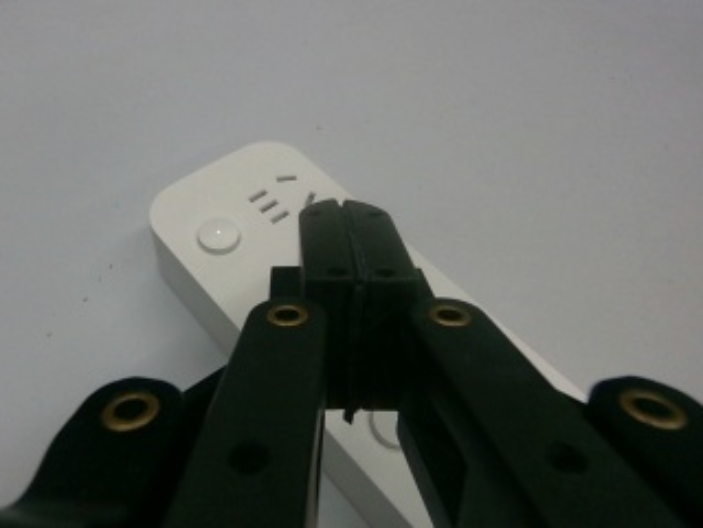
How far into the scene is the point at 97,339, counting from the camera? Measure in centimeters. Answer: Approximately 16.8 cm.
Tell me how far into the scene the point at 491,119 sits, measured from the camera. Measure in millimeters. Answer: Roughly 278 mm from the viewpoint.
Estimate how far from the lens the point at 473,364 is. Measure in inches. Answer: The point at 473,364 sits about 2.7 in away.
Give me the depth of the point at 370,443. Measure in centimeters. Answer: Looks like 13.3 cm.
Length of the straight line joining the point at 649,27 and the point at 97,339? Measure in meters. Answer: Around 0.418 m.
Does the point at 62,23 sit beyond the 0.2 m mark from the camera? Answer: Yes
